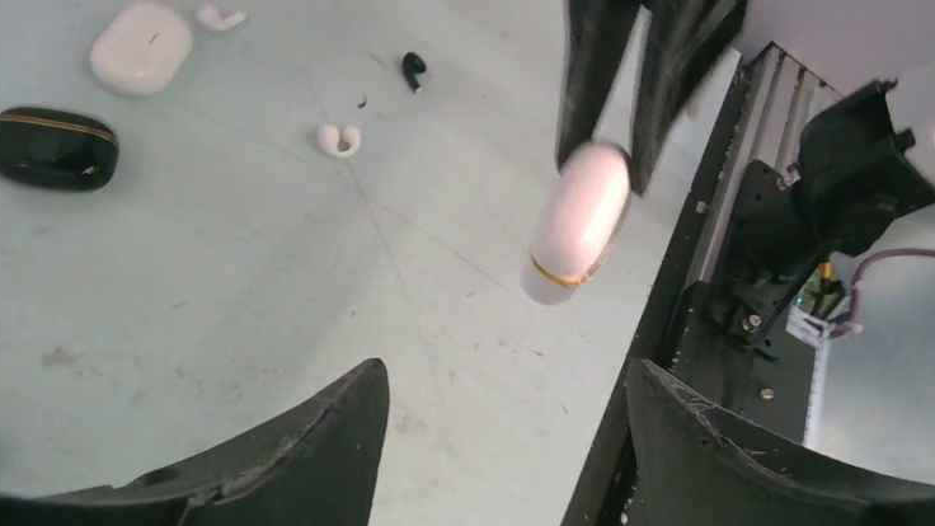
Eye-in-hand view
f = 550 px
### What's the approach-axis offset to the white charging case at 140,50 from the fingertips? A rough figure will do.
about 24 cm

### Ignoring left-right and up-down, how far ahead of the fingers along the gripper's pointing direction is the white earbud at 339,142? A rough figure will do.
about 23 cm

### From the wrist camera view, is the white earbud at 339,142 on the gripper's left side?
yes

